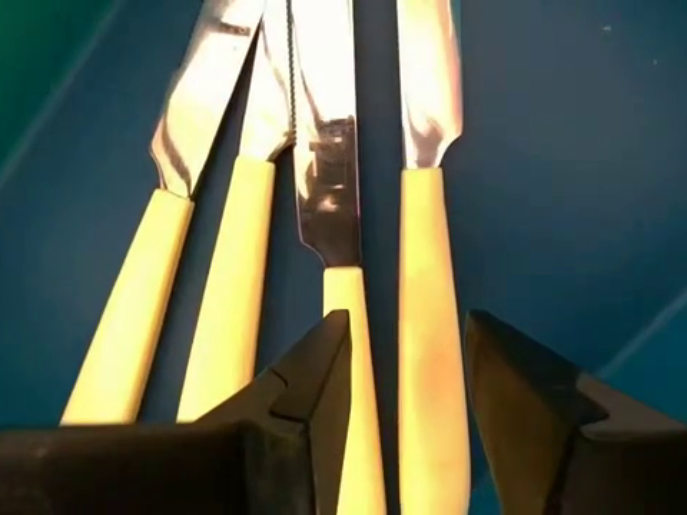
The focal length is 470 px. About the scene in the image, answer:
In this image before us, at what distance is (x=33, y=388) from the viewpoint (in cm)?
14.8

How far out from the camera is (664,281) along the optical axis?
0.393 feet

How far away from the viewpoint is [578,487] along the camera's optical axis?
2.35 inches

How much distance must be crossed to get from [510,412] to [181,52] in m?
0.114

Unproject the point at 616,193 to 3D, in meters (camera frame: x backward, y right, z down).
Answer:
(-0.117, 0.071, -0.017)

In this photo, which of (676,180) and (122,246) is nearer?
(676,180)

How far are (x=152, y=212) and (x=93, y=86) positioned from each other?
36 millimetres

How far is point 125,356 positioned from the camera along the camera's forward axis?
0.129 meters

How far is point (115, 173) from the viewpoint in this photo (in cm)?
13.0

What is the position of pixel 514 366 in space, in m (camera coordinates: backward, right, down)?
(-0.077, 0.029, 0.019)

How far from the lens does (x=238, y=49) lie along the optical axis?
0.387 feet

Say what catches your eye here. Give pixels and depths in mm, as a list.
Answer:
- yellow handle (430, 415): 120 mm

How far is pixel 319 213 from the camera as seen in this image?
0.401ft

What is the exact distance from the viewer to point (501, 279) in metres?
0.125

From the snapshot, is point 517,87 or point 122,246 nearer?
point 517,87

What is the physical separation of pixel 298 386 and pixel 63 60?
11.0 centimetres

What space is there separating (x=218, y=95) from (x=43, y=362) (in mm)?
98
